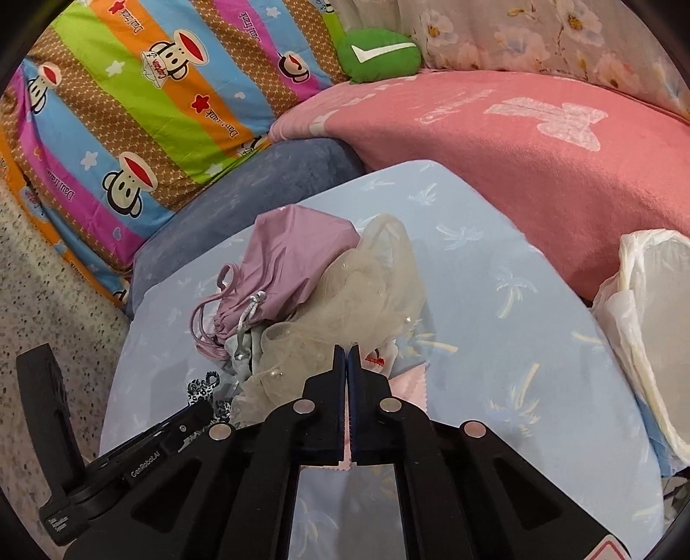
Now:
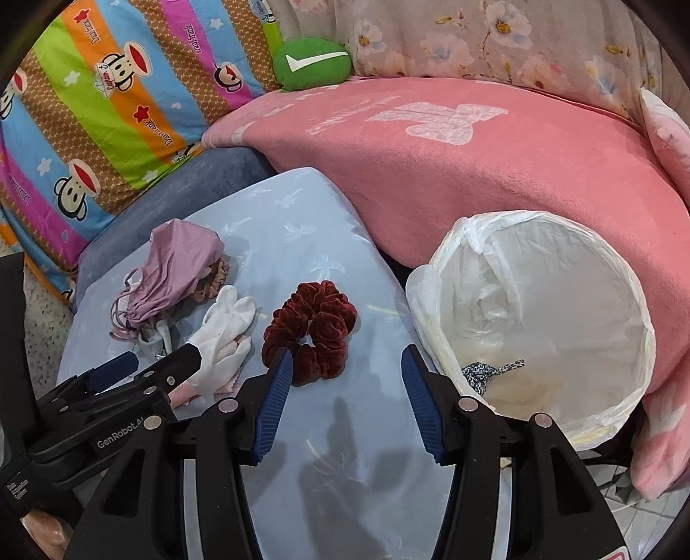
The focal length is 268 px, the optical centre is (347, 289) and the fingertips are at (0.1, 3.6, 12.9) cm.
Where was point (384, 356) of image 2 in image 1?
[603, 393]
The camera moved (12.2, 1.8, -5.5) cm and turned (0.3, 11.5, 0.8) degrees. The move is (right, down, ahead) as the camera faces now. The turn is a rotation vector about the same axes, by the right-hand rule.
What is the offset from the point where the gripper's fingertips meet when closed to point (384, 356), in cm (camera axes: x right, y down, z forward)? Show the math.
Match in image 1: (603, 393)
Lens distortion: too large to triangulate
Depth ≈ 19.7 cm
Right of the camera ≈ 2.9 cm
Down from the camera ≈ 5.1 cm
Offset = (right, down, depth) - fingertips = (2.9, 5.1, 19.7) - (0.1, 3.6, 12.9) = (2.8, 1.5, 6.8) cm
Would closing now pinch that exact spot? no
